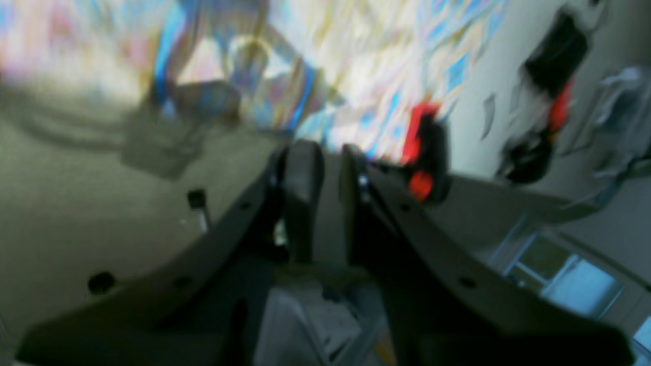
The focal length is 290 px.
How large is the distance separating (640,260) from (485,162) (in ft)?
6.107

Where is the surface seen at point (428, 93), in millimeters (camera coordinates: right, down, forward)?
(91, -79, 256)

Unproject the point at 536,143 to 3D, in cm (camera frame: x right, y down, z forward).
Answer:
(29.4, -5.5, 40.5)

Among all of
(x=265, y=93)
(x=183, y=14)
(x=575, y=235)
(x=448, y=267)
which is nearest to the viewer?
(x=448, y=267)

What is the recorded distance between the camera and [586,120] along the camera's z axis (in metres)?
0.598

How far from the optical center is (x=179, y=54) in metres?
0.136

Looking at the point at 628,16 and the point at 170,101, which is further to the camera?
the point at 628,16

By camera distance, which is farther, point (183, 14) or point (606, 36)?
point (606, 36)

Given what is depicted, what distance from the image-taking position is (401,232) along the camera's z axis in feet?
0.239

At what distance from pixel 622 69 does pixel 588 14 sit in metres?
0.319

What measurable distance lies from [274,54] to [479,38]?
20.2 cm

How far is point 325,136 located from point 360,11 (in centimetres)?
8.3

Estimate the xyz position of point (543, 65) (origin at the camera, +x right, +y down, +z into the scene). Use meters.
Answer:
(0.241, -0.130, 0.320)

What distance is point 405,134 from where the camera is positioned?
0.861ft

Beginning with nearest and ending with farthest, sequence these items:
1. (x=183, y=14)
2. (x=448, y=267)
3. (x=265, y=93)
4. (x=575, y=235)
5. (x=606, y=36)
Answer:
(x=448, y=267), (x=183, y=14), (x=265, y=93), (x=606, y=36), (x=575, y=235)

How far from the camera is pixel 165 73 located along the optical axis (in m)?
0.137

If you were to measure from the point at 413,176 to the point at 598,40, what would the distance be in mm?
426

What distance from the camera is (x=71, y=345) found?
0.127 feet

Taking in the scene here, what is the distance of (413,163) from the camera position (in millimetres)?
267

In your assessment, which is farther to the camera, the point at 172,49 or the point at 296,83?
the point at 296,83

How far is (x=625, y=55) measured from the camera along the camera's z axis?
0.545 metres

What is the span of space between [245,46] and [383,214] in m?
0.121

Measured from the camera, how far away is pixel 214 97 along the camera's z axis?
15.5 centimetres
